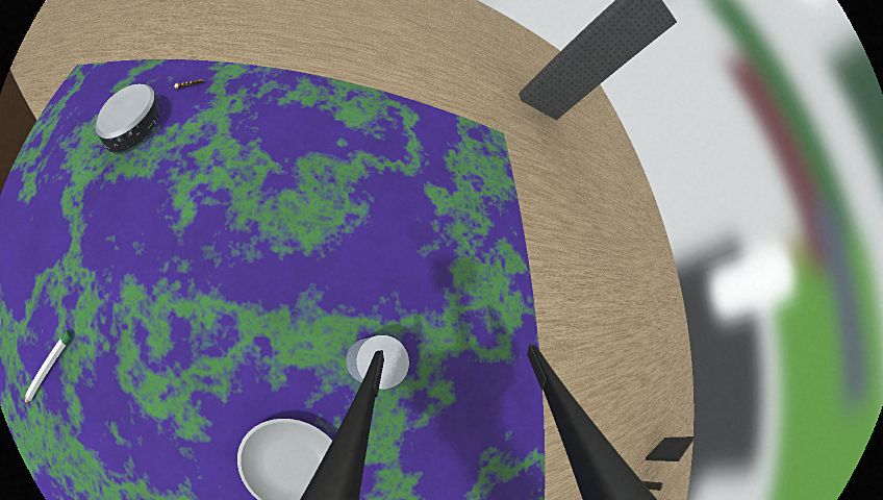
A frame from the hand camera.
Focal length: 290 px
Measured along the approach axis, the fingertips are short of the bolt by 190 mm.
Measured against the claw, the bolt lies left.
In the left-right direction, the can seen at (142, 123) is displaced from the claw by 324 mm to the left.
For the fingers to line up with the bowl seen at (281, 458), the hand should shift 142 mm to the left.
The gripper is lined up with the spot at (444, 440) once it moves 2 mm to the left and 178 mm down.
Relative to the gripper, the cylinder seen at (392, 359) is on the left.
